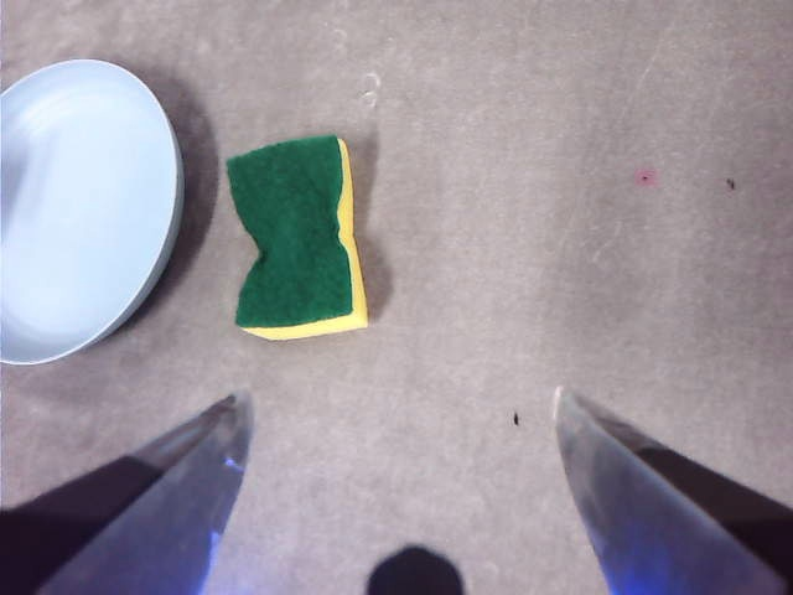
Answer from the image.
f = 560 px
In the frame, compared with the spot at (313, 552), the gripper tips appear higher.
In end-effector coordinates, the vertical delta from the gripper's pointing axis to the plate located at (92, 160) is 0.021 m up.
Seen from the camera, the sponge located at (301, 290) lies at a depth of 0.280 m.
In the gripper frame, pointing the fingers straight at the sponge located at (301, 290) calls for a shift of 0.052 m left and 0.026 m down.
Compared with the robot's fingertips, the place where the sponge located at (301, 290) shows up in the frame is higher.
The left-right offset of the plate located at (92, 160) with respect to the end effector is 0.210 m left.
